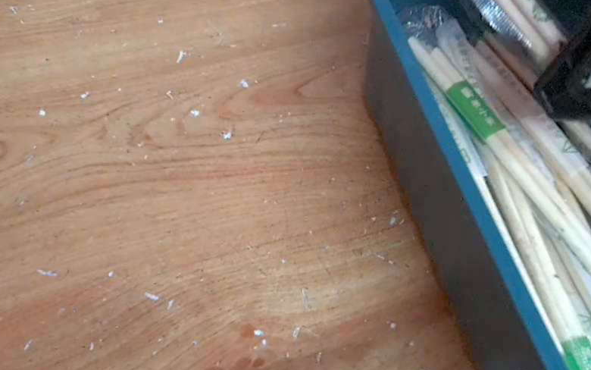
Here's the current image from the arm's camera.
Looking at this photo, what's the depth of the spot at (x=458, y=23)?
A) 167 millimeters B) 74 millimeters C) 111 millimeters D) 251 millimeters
D
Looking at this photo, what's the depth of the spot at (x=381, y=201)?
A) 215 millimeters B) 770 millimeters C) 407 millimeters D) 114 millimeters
A
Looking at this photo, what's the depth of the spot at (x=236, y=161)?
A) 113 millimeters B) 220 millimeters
B
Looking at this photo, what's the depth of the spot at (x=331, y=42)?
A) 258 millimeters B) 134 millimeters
A
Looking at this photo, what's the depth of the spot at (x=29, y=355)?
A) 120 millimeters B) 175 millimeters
B
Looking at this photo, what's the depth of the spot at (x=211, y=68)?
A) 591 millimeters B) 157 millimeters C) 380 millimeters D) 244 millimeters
D
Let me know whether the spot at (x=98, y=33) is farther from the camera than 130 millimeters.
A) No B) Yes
B
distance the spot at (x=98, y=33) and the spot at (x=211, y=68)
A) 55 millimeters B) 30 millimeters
A
